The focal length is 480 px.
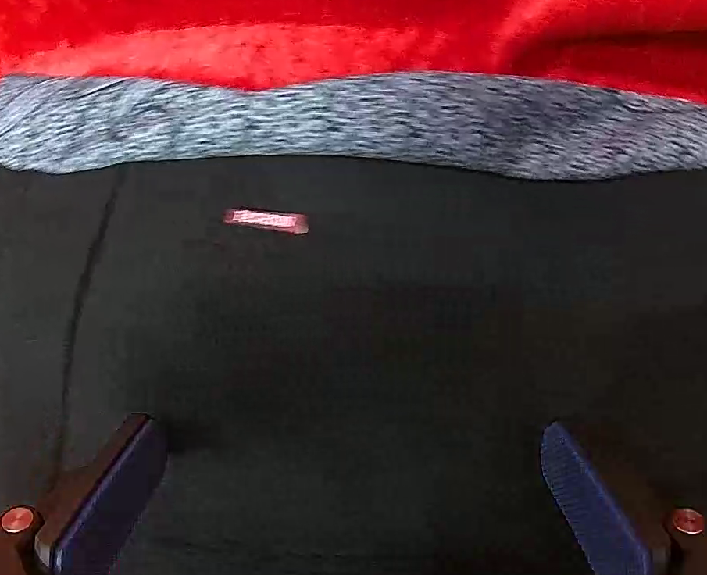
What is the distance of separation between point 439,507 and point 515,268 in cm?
7.0

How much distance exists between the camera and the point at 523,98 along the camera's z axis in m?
0.139

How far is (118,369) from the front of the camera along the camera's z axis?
135 millimetres

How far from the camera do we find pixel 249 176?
0.150m

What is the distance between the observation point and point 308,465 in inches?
4.83

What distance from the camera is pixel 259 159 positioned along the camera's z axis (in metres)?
0.151

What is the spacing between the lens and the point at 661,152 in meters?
0.139

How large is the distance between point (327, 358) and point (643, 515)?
3.49 inches

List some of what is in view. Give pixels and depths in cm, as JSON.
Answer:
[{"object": "heathered blue-grey waistband", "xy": [348, 120], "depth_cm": 14.6}, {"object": "pants", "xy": [426, 335], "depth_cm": 13.1}, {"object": "tiny pink tag", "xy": [267, 221], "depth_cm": 14.5}]

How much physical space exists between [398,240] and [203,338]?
63mm

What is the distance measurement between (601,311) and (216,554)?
130 mm

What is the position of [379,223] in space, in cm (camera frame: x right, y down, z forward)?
(0.8, -1.9, 14.1)

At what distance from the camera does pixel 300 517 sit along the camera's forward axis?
0.118 m

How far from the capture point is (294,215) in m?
0.144

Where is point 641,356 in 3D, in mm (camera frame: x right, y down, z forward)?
(85, 21, 123)
